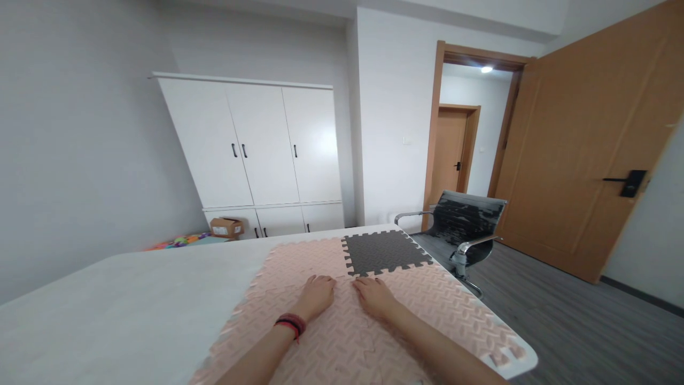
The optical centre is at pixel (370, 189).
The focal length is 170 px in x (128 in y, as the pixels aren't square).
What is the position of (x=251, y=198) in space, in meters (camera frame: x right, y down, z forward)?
(-1.056, 0.106, 1.472)

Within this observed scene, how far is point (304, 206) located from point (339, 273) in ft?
3.83

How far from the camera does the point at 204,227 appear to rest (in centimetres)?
151.3

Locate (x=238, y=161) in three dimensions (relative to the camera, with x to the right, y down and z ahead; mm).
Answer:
(-1047, -296, 1318)

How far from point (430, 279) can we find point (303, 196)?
4.388ft

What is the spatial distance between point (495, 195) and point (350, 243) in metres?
2.06

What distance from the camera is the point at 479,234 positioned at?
3.712 ft

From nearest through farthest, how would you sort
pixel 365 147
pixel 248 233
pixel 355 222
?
pixel 365 147 → pixel 248 233 → pixel 355 222

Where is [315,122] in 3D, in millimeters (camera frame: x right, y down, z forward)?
(-438, -705, 1310)

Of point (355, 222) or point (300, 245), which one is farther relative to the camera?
point (355, 222)

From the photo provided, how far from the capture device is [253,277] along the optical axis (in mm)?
541

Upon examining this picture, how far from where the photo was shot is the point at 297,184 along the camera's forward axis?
4.859ft

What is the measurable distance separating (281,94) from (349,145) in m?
0.90

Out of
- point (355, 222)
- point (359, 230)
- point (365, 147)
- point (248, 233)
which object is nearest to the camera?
point (359, 230)

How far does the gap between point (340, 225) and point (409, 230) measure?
723mm

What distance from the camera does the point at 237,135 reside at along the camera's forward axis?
123.5 cm

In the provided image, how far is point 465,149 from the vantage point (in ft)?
11.05

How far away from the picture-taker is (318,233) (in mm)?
905

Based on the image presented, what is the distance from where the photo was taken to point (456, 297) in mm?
441

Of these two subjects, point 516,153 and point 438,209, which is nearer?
point 438,209

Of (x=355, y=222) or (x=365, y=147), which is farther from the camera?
(x=355, y=222)

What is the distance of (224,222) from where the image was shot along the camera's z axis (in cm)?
134.2

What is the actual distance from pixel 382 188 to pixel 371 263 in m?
0.97
